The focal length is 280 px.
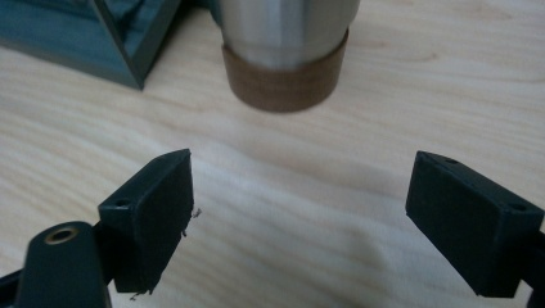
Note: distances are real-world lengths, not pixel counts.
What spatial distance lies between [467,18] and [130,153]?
24.1 centimetres

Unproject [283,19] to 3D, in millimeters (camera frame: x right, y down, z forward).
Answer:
(4, -52, 108)

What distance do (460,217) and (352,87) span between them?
0.360 feet

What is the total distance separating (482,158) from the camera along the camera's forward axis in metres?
0.14

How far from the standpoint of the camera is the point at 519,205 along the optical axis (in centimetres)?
6.1

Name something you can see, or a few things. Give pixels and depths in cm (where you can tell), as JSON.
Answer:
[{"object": "dark wire basket", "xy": [97, 39]}, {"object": "steel cup", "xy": [287, 53], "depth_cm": 12.2}, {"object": "table", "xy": [387, 108], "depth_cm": 15.6}]

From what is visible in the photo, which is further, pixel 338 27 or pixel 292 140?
pixel 292 140

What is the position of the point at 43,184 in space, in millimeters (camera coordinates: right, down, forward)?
(-114, 15, 138)

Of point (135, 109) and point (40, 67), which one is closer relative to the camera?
point (135, 109)

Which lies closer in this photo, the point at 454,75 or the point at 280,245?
the point at 280,245

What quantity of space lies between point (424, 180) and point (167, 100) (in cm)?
14.0

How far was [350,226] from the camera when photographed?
0.12 meters

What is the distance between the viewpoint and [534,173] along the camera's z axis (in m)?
0.13

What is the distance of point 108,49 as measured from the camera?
16.6 cm

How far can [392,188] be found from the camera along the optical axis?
0.430 feet

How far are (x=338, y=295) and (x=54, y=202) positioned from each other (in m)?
0.14

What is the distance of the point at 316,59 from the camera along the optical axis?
13.0 centimetres

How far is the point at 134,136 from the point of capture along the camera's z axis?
151 mm
